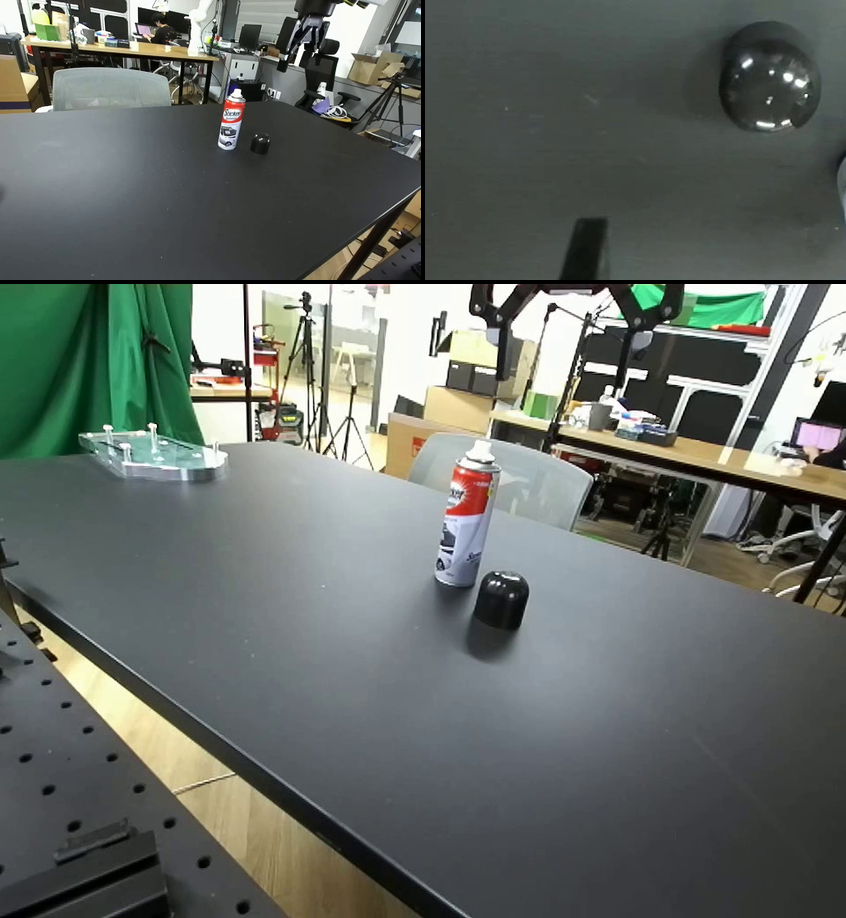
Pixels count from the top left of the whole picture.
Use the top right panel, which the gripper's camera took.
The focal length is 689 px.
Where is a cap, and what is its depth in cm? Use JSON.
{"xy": [770, 80], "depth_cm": 34.1}
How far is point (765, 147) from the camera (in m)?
0.404
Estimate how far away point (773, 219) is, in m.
0.426
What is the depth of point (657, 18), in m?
0.377
